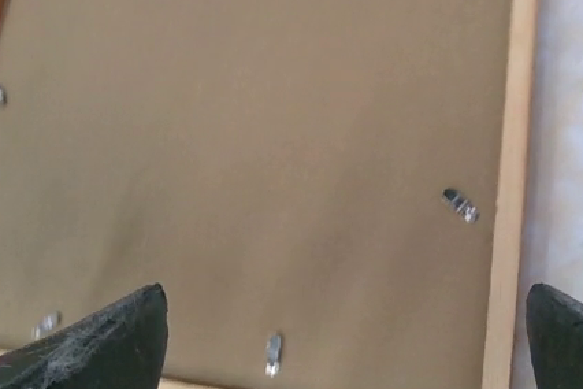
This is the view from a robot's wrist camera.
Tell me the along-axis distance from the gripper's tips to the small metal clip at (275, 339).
Approx. 87 millimeters.
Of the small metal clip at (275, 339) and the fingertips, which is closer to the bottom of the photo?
The small metal clip at (275, 339).
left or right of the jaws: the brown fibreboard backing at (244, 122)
Left.
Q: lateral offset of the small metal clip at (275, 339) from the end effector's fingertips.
Left by 47 millimeters.
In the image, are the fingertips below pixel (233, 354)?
No.
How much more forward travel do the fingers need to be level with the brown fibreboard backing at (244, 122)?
Approx. 217 millimeters.
